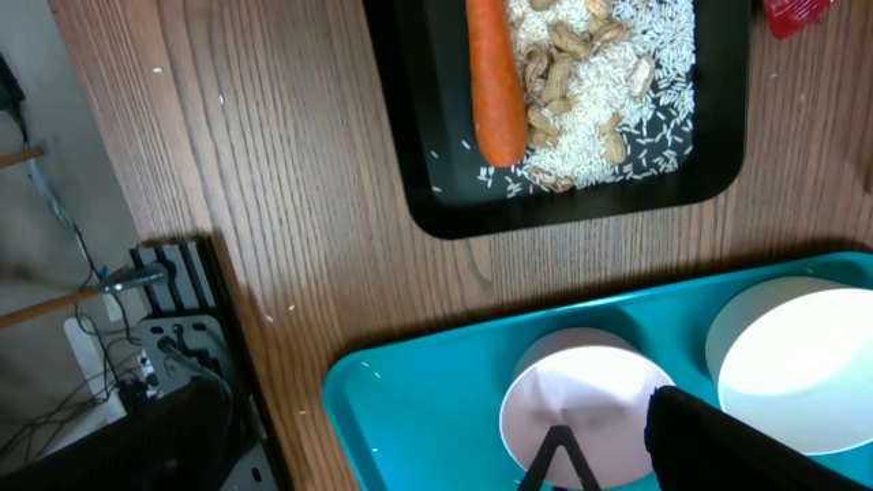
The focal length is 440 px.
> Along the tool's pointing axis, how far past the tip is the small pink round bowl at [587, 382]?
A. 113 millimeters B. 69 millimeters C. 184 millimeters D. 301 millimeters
C. 184 millimeters
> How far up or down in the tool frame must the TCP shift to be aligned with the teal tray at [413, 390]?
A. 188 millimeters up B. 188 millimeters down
B. 188 millimeters down
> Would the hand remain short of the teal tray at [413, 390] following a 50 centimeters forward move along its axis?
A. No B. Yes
A. No
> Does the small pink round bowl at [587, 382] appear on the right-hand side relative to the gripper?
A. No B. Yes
B. Yes
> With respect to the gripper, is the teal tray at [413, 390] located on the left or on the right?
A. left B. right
A. left
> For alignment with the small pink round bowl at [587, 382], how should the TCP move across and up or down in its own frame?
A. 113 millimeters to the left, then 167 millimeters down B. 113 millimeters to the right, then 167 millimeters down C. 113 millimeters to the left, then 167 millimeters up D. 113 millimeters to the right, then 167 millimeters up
B. 113 millimeters to the right, then 167 millimeters down
